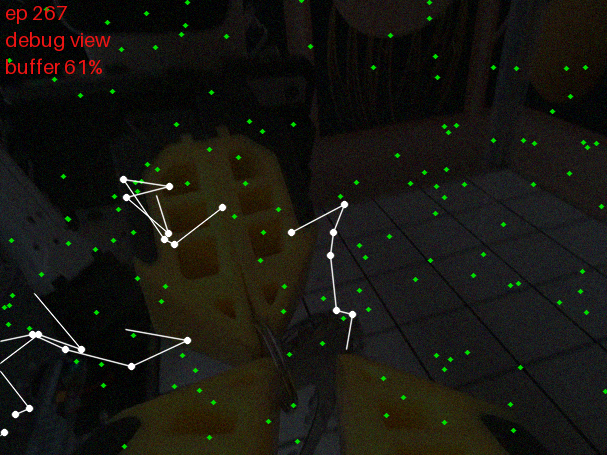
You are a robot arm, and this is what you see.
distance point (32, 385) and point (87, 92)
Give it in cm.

About 49.6 cm

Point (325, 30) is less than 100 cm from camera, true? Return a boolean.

True

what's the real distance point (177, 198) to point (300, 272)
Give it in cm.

About 3.9 cm

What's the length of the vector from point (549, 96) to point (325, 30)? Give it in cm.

About 43.3 cm

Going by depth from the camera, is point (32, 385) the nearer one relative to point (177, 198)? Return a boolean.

False

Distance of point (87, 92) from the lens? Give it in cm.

About 11.4 cm

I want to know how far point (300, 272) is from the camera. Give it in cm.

About 10.7 cm

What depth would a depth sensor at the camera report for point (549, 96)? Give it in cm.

About 72.5 cm

